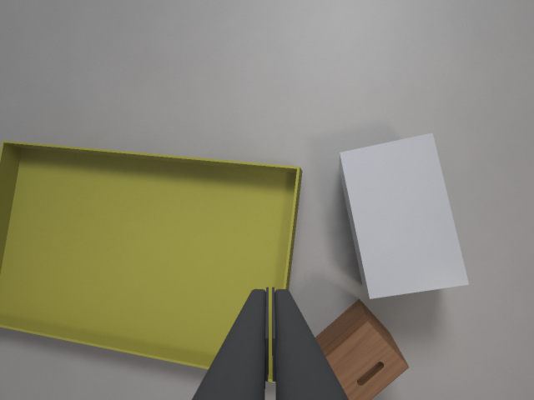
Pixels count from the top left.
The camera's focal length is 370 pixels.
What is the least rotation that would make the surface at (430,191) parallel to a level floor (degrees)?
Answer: 0
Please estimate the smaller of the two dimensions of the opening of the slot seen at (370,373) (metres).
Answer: 0.004
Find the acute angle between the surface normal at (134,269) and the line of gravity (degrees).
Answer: 0
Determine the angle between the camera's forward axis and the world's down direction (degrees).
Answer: 12
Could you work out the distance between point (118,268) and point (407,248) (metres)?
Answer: 0.250
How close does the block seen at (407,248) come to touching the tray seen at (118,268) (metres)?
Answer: 0.031
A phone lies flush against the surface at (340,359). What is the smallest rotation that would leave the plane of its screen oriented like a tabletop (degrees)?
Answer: 0
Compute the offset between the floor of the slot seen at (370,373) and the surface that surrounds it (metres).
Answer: 0.005
